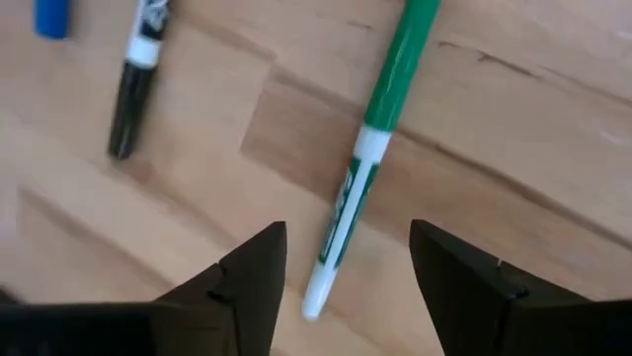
Q: To get the tool pointing straight at the green marker at (370, 148), which way do I go and by how much (centimetres)?
A: 0.7cm to the right; 2.5cm up
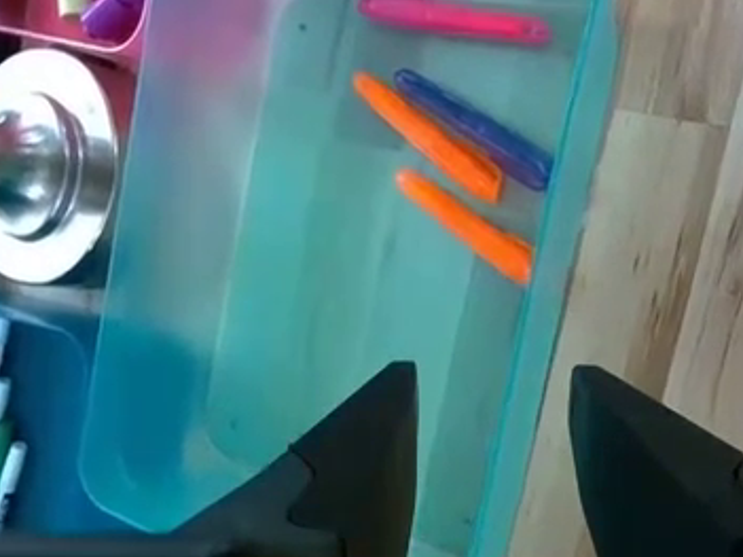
Q: To get the tool pointing straight at the pink marker at (454, 22), which way do I go and by how much (centimetres)?
A: 0.7cm to the left; 5.9cm up
